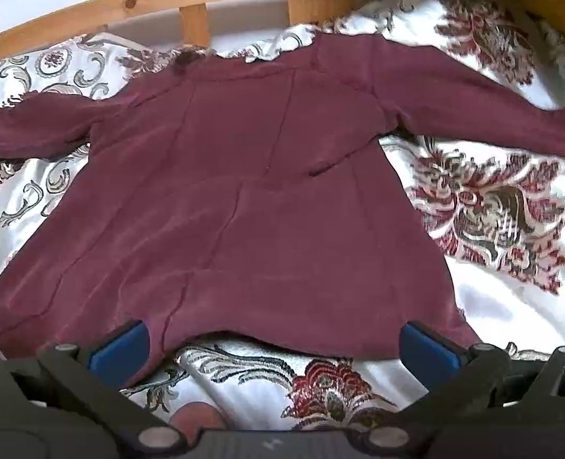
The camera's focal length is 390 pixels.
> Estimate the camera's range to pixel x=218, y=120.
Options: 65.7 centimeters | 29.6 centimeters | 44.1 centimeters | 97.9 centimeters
44.1 centimeters
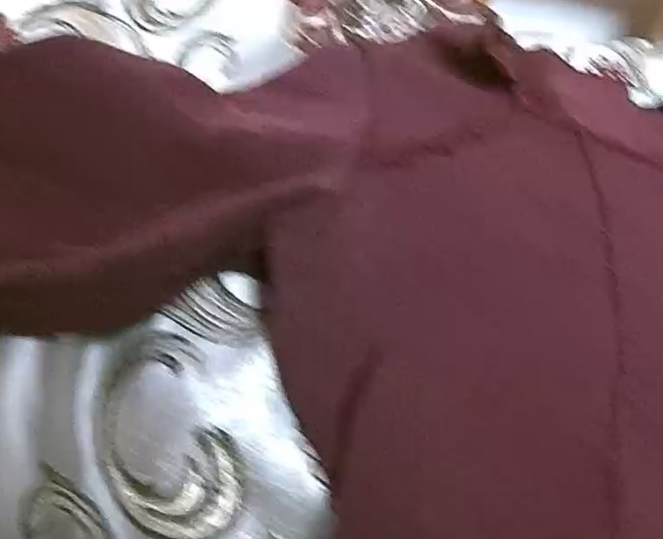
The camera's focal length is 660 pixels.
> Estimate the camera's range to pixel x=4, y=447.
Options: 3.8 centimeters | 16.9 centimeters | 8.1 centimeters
16.9 centimeters
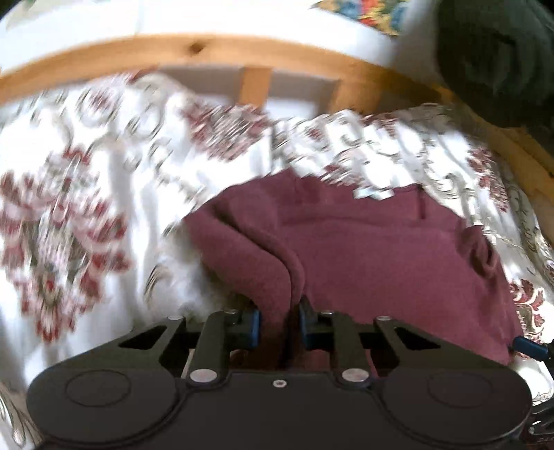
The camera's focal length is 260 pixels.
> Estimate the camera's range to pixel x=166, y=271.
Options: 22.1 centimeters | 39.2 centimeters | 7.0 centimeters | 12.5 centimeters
22.1 centimeters
